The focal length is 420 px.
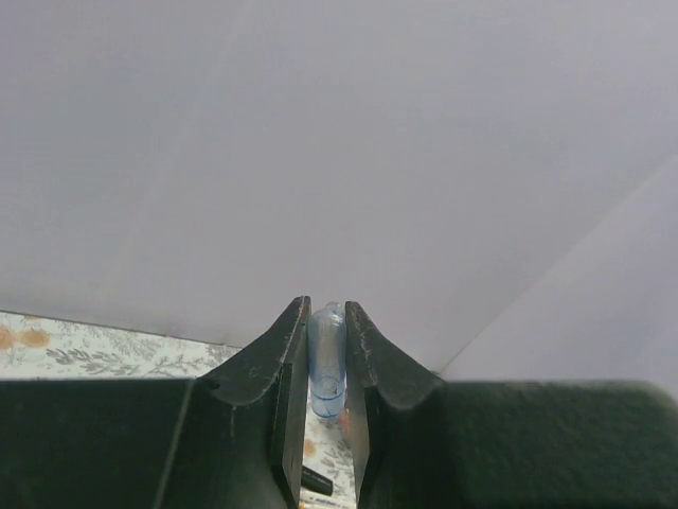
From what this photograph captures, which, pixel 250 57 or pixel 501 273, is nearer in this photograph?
pixel 250 57

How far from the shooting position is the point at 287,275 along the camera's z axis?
0.655 meters

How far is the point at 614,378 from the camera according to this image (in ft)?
2.563

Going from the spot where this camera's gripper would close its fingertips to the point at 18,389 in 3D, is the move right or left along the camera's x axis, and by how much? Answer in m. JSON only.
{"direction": "left", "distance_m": 0.024}

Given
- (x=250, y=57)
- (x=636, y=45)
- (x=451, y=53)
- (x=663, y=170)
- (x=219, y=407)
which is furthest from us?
(x=663, y=170)

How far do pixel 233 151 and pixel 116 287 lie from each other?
0.247 m

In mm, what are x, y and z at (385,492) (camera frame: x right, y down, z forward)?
(8, 36, 63)

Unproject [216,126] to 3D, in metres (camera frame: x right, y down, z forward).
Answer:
(-0.129, -0.149, 0.468)

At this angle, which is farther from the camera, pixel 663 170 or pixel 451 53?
pixel 663 170

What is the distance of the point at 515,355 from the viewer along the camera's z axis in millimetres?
936

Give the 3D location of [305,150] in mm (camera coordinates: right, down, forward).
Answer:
(-32, -137, 528)

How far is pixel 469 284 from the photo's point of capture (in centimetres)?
86.2

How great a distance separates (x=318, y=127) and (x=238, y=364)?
467mm

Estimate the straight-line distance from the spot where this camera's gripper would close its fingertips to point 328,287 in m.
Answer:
0.561

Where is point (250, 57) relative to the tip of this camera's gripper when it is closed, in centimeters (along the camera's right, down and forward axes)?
(-8.3, -23.0, 28.7)

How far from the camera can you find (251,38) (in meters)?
0.425

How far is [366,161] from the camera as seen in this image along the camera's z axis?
1.885 feet

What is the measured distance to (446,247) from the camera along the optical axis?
0.758 meters

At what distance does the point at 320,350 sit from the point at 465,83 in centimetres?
53.1

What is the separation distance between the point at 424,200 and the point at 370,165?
0.426 ft

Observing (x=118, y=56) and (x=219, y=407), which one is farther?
(x=118, y=56)

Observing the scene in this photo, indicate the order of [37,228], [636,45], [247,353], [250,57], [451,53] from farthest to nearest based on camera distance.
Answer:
[636,45] > [451,53] > [37,228] > [250,57] > [247,353]

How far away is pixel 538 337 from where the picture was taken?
90.8 cm

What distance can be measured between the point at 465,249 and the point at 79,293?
635 mm

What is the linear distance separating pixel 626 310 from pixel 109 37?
937 mm

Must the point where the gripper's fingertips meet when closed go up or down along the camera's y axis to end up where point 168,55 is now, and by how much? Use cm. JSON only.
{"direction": "up", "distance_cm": 21.8}

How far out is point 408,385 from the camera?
0.075m
